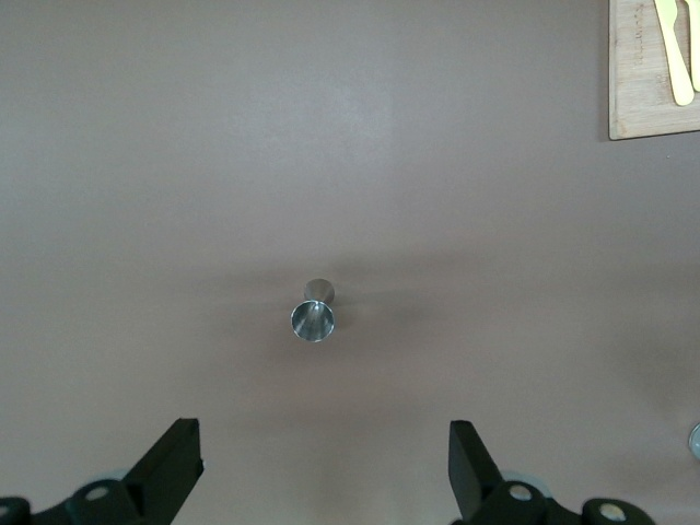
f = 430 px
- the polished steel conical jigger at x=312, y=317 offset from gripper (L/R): Left 3.6cm
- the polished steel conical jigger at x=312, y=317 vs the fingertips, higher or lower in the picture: Higher
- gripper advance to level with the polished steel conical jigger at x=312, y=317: 30.3cm
